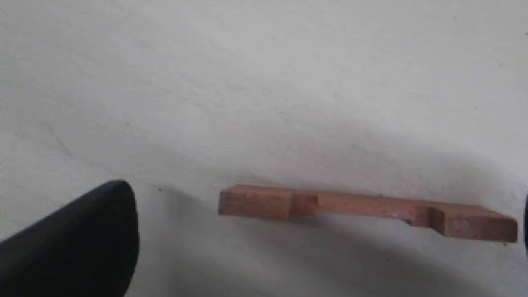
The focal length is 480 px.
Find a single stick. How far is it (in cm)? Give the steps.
Position in the image: (367, 210)
Endpoints: (220, 197), (517, 226)
Apparent size = √((517 - 220)² + (226 - 197)²) = 298 px
Actual size ≈ 7.5 cm
Distance = focal length · actual size / apparent size = 480 · 7.5 / 298 = 12.1 cm
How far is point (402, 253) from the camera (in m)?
0.14
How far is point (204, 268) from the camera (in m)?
0.14
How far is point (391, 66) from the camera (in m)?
0.15
